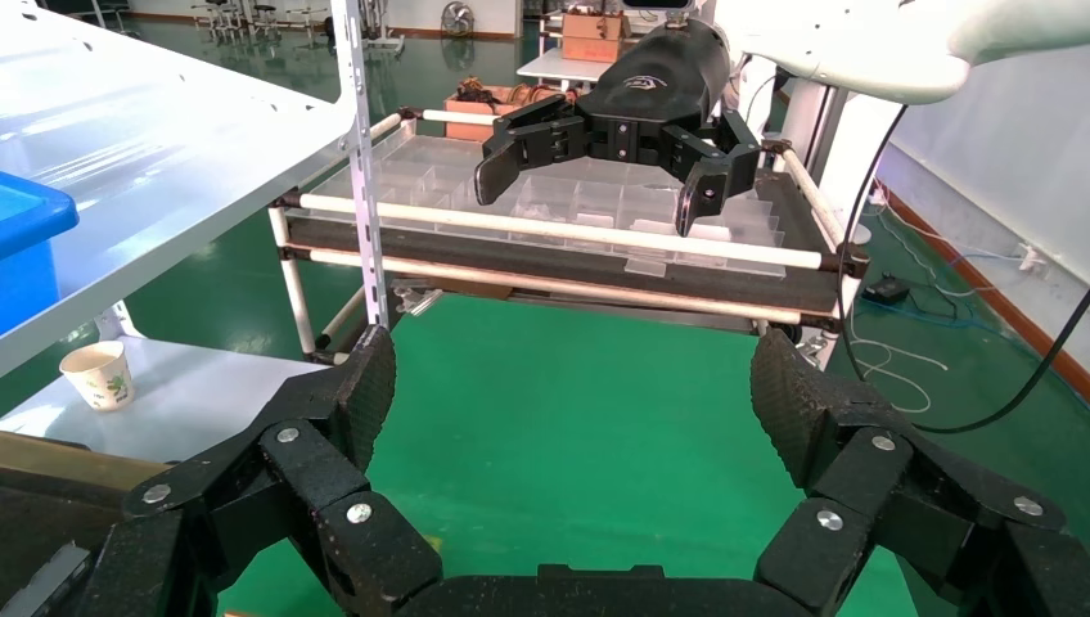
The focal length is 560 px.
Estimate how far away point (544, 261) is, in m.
1.077
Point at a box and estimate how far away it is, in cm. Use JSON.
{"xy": [595, 35], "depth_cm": 420.0}
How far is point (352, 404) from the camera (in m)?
0.124
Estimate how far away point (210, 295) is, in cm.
226.7
